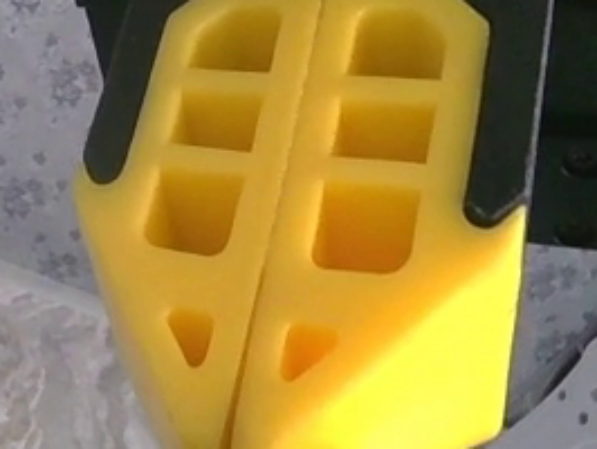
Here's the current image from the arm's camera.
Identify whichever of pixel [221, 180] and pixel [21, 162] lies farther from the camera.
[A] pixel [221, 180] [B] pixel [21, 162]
[B]
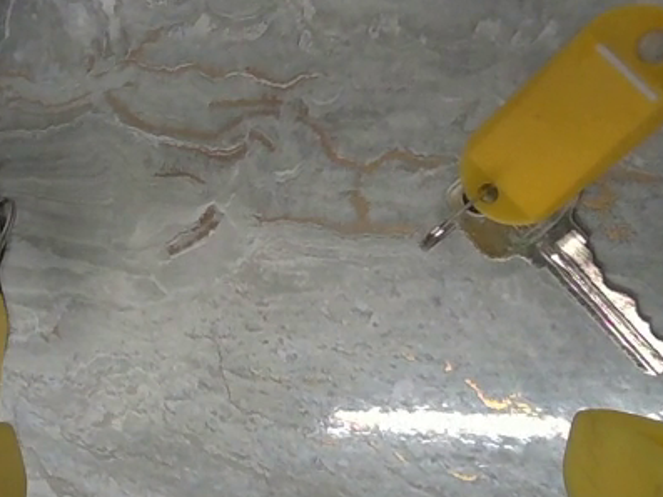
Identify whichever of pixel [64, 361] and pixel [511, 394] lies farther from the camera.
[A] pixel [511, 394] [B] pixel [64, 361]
[B]
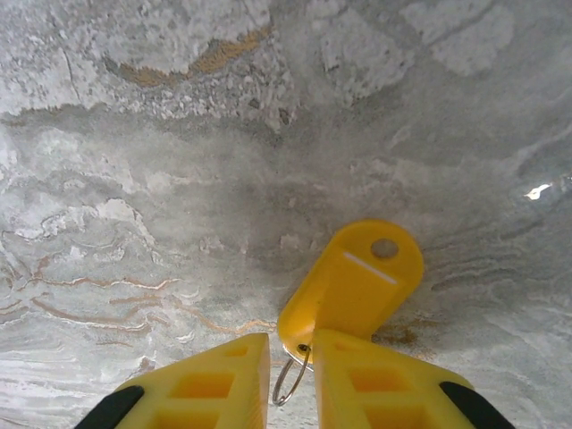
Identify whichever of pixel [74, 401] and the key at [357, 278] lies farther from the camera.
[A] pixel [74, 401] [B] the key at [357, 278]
[A]
